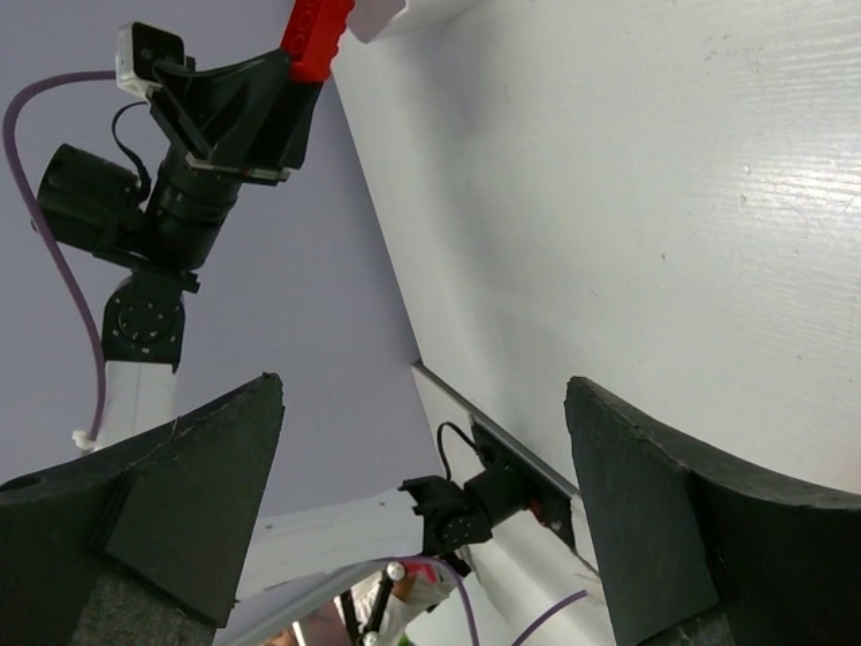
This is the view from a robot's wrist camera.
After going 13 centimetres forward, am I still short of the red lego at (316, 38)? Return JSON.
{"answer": true}
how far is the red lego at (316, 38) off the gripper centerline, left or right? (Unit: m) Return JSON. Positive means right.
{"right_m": -0.075}
